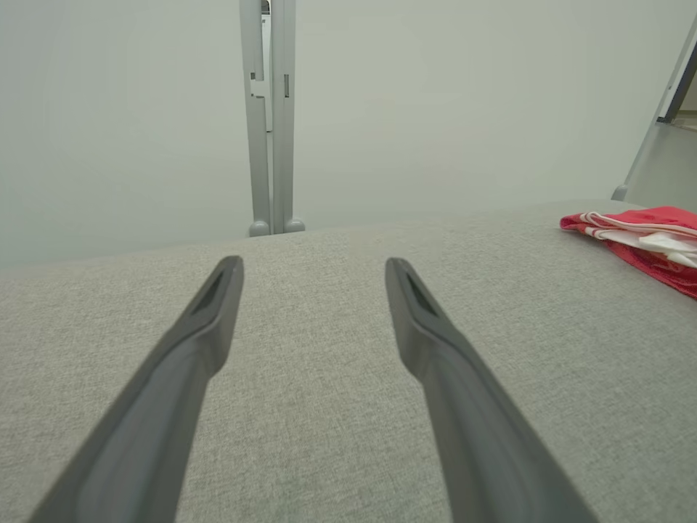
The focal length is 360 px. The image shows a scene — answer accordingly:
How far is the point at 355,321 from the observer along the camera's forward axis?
0.259m

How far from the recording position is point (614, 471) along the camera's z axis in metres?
0.190

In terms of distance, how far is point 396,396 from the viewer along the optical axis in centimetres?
20.9

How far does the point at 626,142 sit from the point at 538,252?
0.808 meters

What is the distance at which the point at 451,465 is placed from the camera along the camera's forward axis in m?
0.069

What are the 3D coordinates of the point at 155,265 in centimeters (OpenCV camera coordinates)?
(-17.6, 0.4, 30.6)

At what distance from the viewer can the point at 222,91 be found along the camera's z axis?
536mm

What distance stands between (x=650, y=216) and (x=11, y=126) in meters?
0.826

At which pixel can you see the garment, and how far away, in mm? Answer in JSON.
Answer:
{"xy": [687, 250], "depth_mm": 335}

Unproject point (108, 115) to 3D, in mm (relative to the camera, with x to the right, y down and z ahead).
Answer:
(-364, -223, 488)

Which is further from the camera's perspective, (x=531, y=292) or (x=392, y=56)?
(x=392, y=56)

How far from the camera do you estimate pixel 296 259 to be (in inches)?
13.01

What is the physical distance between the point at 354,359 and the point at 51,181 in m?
0.579

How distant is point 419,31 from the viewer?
598 millimetres

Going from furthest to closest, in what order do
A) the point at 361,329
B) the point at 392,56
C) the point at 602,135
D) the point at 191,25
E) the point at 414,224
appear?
the point at 602,135, the point at 392,56, the point at 191,25, the point at 414,224, the point at 361,329

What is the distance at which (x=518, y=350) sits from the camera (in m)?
0.252

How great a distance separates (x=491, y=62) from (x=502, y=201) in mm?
321

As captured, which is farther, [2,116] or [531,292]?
[2,116]
